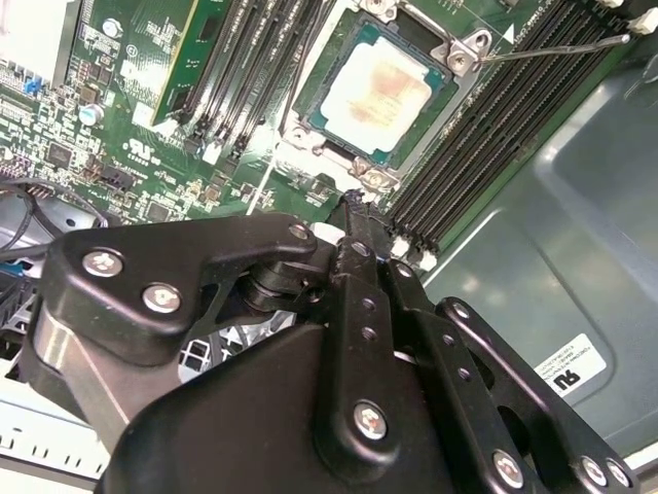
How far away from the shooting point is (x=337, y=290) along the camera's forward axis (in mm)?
96

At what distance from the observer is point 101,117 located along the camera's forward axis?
0.684ft

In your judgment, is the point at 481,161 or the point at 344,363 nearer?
the point at 344,363

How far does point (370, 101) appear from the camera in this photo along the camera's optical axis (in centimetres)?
19.5

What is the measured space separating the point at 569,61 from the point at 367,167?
107 mm

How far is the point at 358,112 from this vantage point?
0.20 meters

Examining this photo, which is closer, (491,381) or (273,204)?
(491,381)

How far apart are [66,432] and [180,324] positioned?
0.22 m

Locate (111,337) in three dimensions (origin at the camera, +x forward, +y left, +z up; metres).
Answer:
(0.065, 0.035, -0.015)

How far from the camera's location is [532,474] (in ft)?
0.22

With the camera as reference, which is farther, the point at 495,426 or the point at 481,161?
the point at 481,161

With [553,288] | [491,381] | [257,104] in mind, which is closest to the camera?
[491,381]

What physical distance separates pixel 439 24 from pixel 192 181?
14.9 cm

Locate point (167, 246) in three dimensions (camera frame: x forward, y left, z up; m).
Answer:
(0.082, 0.032, 0.000)

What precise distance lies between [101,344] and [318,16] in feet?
0.55

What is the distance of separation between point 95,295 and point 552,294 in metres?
0.17

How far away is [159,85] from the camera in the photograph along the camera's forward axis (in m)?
0.20

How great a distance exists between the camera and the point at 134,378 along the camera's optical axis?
0.07 metres

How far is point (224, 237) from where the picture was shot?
96 millimetres

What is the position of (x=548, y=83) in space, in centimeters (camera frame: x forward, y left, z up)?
(19.7, -10.8, 7.8)

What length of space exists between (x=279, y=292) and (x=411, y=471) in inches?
2.31

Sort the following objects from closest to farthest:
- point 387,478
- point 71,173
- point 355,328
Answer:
point 387,478, point 355,328, point 71,173

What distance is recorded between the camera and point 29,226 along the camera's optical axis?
0.24 m
